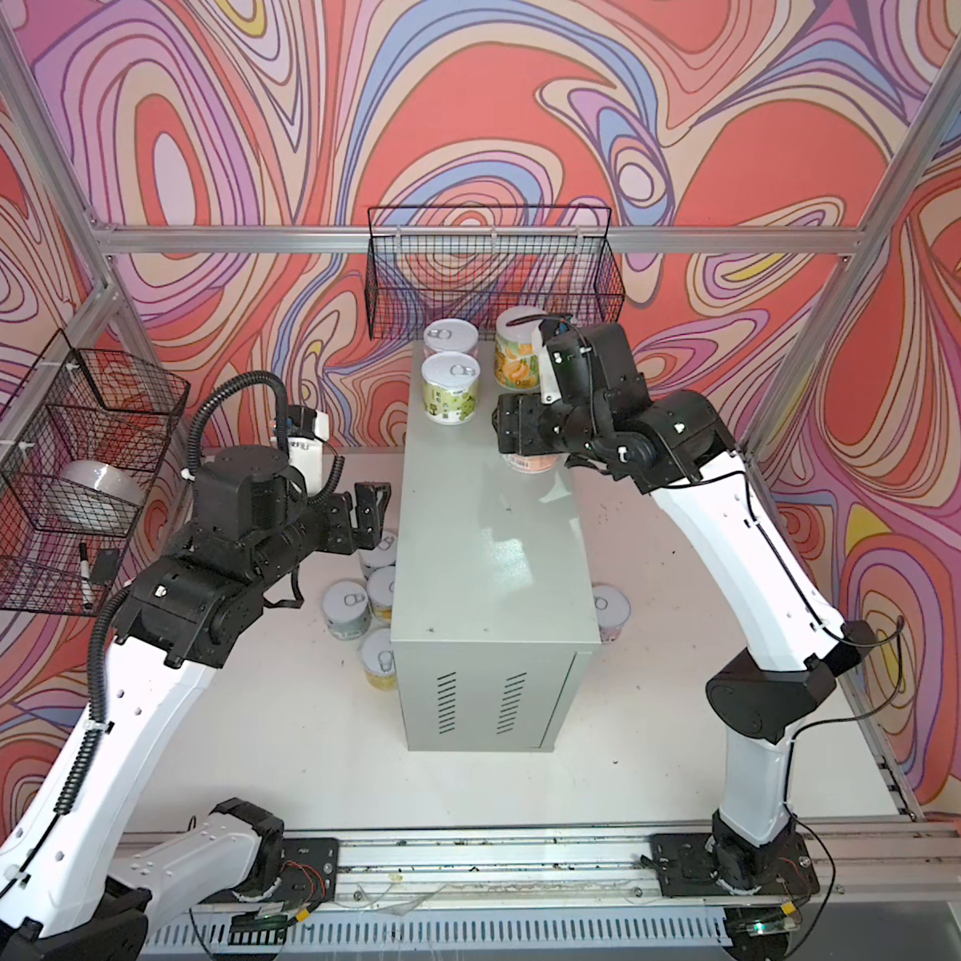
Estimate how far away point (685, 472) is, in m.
0.47
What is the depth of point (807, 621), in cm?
46.8
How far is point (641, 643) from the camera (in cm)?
96.5
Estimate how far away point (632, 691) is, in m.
0.91
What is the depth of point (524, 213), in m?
0.93
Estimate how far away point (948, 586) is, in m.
0.78
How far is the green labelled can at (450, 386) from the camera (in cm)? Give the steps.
Endpoints: (450, 348), (450, 424)
Physical size ≈ 10.0 cm
Apparent size = 424 - 348 = 76 px
Focal length ≈ 590 px
Depth = focal length · physical size / apparent size = 590 · 10.0 / 76 = 77.6 cm
